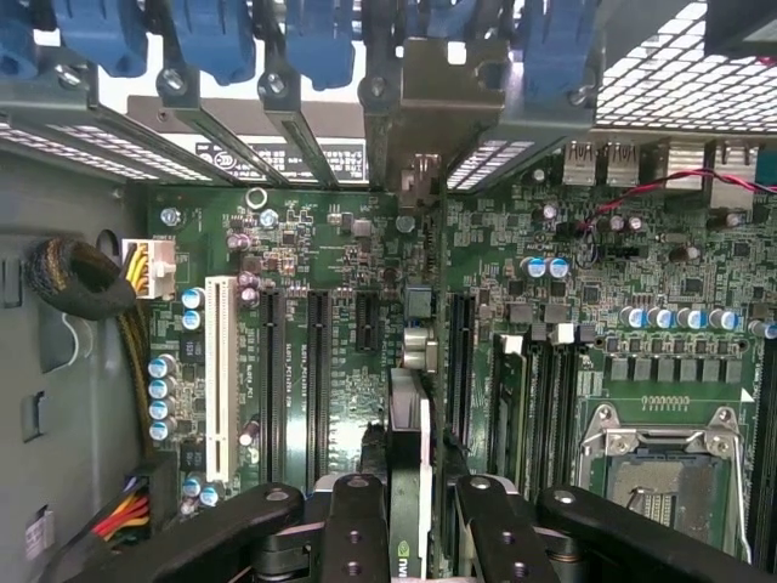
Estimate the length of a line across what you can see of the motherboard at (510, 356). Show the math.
Actual size ≈ 27.5 cm
Edge pixels: (151, 329), (763, 376)
Size in the image = √((763 − 151)² + (376 − 329)²) = 614 px
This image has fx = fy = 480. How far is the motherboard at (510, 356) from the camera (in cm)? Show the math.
Depth = focal length × actual size / size in the image = 480 × 27.5 / 614 = 21.5 cm
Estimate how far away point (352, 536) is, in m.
0.08
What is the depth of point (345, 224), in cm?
20.5
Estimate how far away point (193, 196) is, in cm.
20.3
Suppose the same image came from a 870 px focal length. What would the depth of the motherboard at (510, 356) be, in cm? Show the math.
Depth = focal length × actual size / size in the image = 870 × 27.5 / 614 = 39.0 cm
